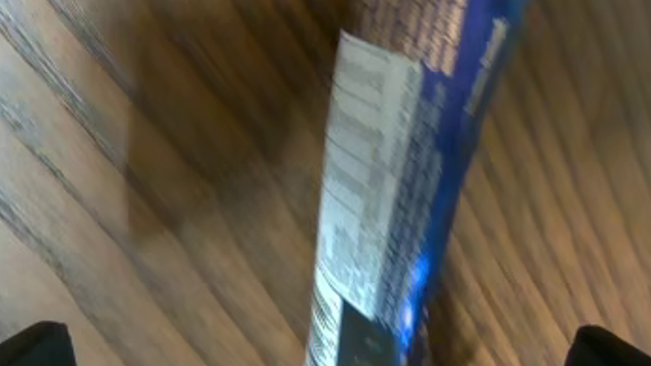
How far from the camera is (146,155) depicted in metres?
0.107

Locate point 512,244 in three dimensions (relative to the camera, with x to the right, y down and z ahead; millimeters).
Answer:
(41, 13, 138)

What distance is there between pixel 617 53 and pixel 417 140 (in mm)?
62

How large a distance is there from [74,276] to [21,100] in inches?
1.40

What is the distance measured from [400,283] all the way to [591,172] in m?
0.064

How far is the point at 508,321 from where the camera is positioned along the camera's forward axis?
5.88 inches

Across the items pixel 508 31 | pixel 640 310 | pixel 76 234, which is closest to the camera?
pixel 508 31

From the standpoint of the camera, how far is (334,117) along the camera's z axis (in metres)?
0.095

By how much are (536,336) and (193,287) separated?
86 mm

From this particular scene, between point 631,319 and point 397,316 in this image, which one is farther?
point 631,319

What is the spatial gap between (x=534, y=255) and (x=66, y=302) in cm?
10.0

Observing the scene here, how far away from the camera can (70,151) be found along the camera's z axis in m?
0.104

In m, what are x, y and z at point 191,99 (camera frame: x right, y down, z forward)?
(-0.023, -0.014, 0.104)

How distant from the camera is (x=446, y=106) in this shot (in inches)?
3.16

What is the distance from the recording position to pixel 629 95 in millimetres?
127

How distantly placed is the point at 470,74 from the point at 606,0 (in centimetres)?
5.4

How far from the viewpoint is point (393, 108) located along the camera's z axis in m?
0.085

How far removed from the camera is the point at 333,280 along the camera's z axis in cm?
10.3

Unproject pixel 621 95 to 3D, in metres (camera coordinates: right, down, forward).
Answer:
(0.061, -0.018, 0.126)

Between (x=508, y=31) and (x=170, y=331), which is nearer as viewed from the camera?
(x=508, y=31)

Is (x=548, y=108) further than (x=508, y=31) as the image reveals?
Yes

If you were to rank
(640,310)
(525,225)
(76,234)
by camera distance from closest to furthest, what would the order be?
(76,234) → (525,225) → (640,310)

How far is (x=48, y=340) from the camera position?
0.305 feet
